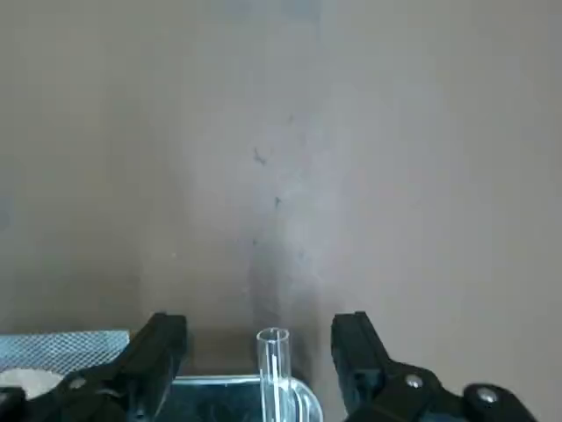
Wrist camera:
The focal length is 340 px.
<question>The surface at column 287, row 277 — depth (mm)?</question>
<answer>around 233 mm</answer>
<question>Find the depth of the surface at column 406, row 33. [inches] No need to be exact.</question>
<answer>around 10 in</answer>
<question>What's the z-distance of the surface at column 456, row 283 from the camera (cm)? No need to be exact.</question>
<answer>around 24 cm</answer>
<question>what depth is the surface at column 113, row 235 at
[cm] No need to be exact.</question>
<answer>around 23 cm</answer>
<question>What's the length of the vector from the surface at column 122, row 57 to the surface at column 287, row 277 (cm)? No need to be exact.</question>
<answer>around 20 cm</answer>
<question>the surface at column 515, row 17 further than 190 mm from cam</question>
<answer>yep</answer>
